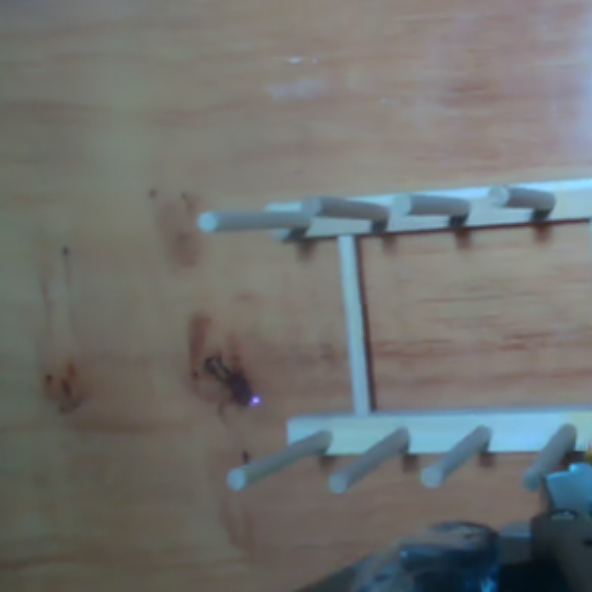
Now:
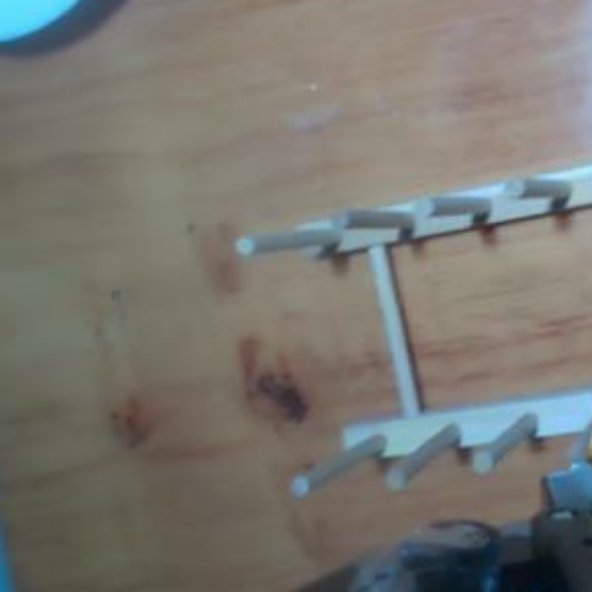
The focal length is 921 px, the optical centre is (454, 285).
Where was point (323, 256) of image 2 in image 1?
[289, 239]
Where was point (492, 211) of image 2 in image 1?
[471, 214]
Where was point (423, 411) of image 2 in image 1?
[374, 411]
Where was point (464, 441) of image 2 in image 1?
[412, 448]
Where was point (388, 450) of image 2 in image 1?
[333, 447]
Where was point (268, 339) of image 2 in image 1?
[220, 319]
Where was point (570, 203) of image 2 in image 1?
[552, 215]
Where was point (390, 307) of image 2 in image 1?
[353, 300]
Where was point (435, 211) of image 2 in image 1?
[413, 208]
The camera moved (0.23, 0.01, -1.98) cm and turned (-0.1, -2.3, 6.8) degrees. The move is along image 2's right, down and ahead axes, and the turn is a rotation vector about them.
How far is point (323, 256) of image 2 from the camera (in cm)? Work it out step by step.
In image 1: (289, 239)
Lens distortion: small
Corrected for the turn = (289, 239) rotated by (0.1, 2.3, -6.8) degrees = (322, 255)
Shift in x = 322 - 323 = -1 px, too small to triangulate
Depth ≈ 51.1 cm
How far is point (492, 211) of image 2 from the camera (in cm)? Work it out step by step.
In image 1: (471, 214)
Lens distortion: small
Corrected for the turn = (471, 214) rotated by (0.1, 2.3, -6.8) degrees = (499, 209)
Shift in x = 499 - 492 = 7 px, too small to triangulate
Depth ≈ 46.7 cm
